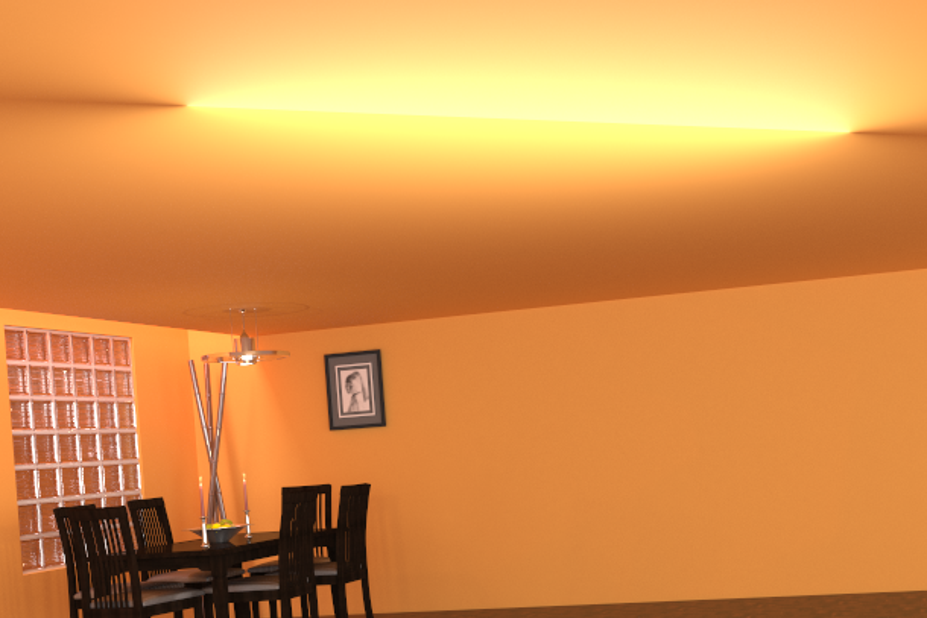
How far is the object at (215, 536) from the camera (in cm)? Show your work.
Endpoints: (175, 541), (251, 536)
Physical span ≈ 36.1 cm
Span in the image = sqrt((251 - 175)^2 + (541 - 536)^2) = 76 px
Focal length ≈ 1350 px
Depth = focal length * physical span / span in the image = 1350 * 36.1 / 76 = 641.2 cm
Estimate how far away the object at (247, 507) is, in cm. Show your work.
Endpoints: (242, 473), (249, 540)
Physical span ≈ 33.5 cm
Span in the image = sqrt((249 - 242)^2 + (540 - 473)^2) = 67 px
Depth = focal length * physical span / span in the image = 1350 * 33.5 / 67 = 675.0 cm
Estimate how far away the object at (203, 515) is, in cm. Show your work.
Endpoints: (202, 477), (204, 546)
Physical span ≈ 31.8 cm
Span in the image = sqrt((204 - 202)^2 + (546 - 477)^2) = 69 px
Depth = focal length * physical span / span in the image = 1350 * 31.8 / 69 = 622.2 cm
